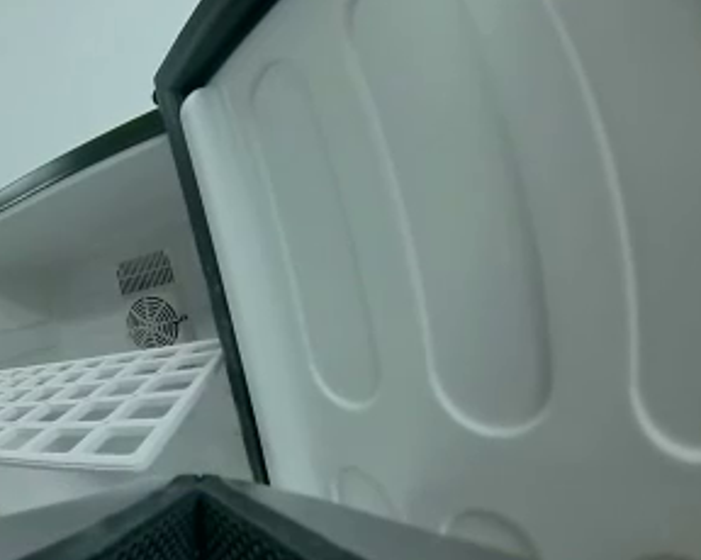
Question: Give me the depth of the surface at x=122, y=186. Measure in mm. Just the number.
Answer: 269

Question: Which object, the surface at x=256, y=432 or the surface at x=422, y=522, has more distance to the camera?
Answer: surface at x=256, y=432

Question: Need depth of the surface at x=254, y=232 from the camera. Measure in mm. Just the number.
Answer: 162

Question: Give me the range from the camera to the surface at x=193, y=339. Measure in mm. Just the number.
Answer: 442

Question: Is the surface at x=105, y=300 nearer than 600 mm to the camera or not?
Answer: yes

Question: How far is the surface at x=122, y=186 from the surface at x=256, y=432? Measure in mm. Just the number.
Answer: 236

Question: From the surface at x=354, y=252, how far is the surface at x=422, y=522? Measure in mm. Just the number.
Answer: 108

